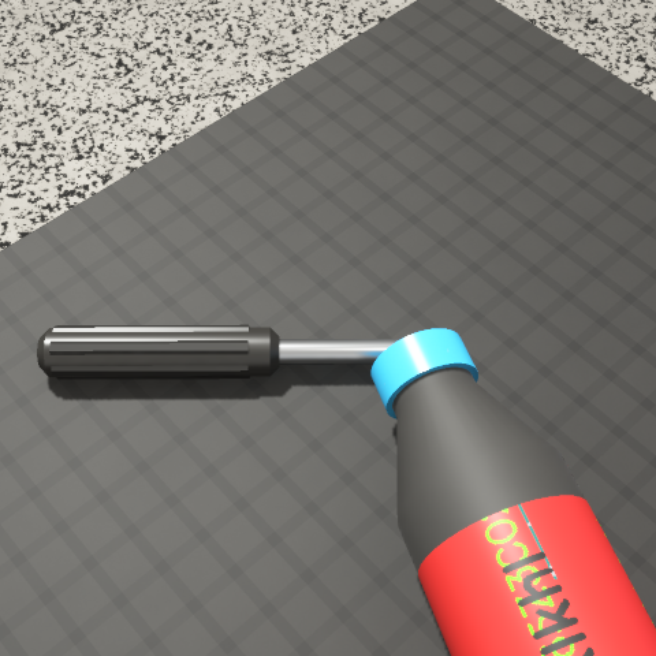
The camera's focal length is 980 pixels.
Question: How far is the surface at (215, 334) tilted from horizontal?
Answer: 8°.

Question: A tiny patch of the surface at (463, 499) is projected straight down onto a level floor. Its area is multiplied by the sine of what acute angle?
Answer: 61°.

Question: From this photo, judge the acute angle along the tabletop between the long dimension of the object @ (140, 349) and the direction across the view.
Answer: 1°.

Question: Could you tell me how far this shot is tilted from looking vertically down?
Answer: 35°.

